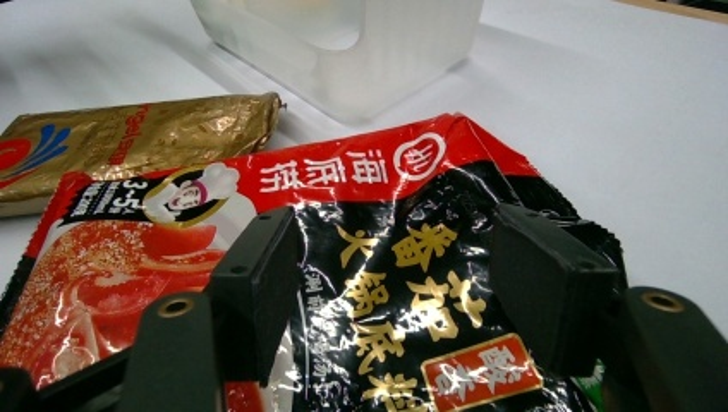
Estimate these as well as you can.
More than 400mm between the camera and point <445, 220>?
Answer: no
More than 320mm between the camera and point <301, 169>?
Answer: no
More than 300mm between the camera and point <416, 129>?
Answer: no
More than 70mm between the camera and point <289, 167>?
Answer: yes
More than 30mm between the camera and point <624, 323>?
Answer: yes
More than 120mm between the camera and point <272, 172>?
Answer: yes
